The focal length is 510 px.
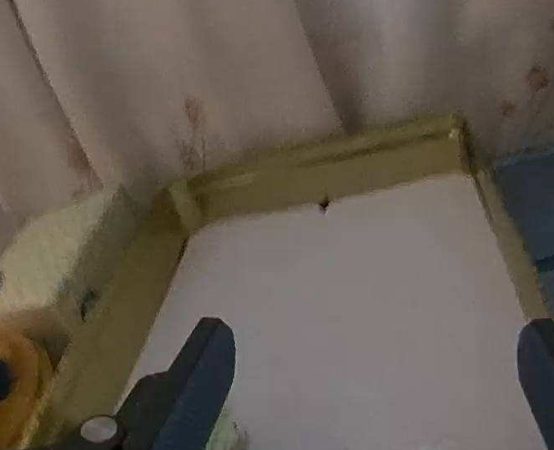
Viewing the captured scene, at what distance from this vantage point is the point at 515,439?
14.4cm

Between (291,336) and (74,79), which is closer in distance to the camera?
(291,336)

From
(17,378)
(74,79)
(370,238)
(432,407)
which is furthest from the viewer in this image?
(74,79)

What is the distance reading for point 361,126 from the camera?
0.296m

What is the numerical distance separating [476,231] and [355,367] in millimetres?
94

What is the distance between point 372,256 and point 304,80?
10.6 cm

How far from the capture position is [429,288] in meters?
0.217

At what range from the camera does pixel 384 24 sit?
0.259m

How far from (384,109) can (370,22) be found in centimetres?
5.3

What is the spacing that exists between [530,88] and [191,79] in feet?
0.659

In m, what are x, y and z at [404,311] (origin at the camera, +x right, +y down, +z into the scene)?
(0.054, 0.038, 0.212)

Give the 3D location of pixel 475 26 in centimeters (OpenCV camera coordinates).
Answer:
(10.6, -10.9, 24.9)

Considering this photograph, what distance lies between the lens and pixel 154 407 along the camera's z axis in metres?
0.085

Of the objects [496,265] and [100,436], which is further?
[496,265]

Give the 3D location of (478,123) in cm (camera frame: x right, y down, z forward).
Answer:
(12.1, -6.1, 28.7)

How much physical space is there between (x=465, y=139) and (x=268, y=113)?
4.58 inches

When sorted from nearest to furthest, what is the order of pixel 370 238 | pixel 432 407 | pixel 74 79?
pixel 432 407, pixel 370 238, pixel 74 79

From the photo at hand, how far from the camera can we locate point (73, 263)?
271mm

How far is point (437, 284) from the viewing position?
0.713ft

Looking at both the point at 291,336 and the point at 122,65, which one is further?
the point at 122,65

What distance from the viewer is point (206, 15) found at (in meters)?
0.261

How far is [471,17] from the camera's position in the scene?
247 mm

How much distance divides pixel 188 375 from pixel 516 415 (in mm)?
118
